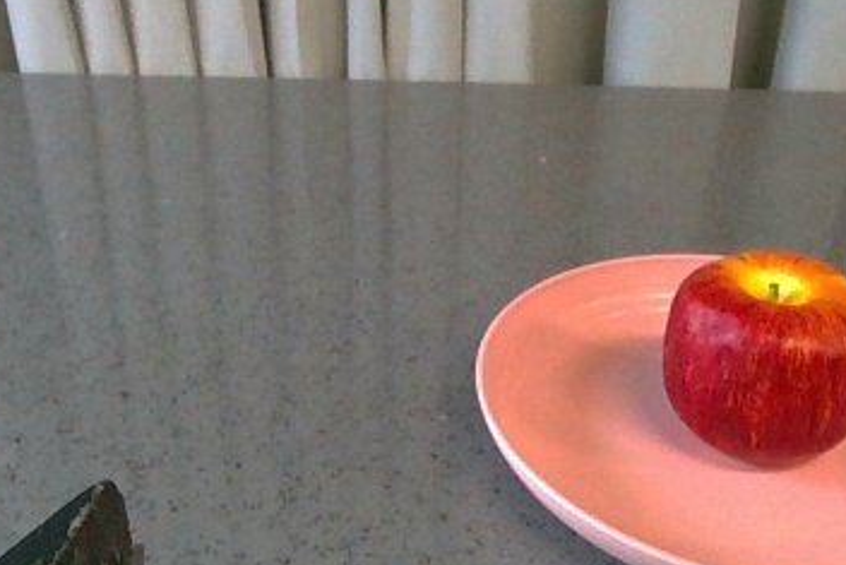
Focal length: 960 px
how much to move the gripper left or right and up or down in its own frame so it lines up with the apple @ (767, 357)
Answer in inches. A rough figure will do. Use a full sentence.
The sideways and vertical offset from the gripper's axis to the apple @ (767, 357) is 4 inches to the right and 4 inches down.

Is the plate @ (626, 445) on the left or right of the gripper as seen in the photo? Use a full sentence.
For alignment with the plate @ (626, 445), the direction of travel is right.

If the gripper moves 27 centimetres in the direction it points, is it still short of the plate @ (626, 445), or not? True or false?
False.

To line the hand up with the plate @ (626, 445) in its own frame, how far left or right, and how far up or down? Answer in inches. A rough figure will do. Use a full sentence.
To line the gripper up with the plate @ (626, 445) in its own frame, it should move 2 inches to the right and 6 inches down.

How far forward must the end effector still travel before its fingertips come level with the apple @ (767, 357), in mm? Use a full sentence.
Along the gripper's pointing direction, the apple @ (767, 357) lies ahead of the fingertips by 173 millimetres.

